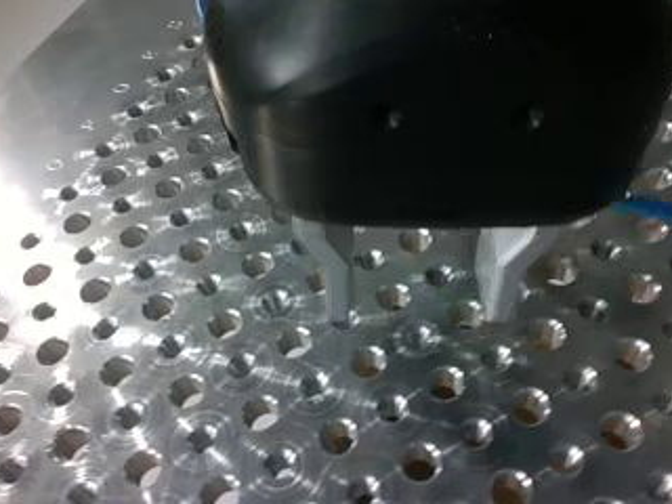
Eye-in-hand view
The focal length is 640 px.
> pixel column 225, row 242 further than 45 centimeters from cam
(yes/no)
No
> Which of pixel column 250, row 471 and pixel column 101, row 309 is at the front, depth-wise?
That would be pixel column 250, row 471.
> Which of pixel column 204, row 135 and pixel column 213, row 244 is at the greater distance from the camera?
Pixel column 204, row 135 is more distant.
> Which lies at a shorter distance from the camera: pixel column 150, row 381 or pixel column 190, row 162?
Pixel column 150, row 381, by the look of it.
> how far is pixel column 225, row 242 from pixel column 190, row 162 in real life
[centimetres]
Roughly 3.7 centimeters.
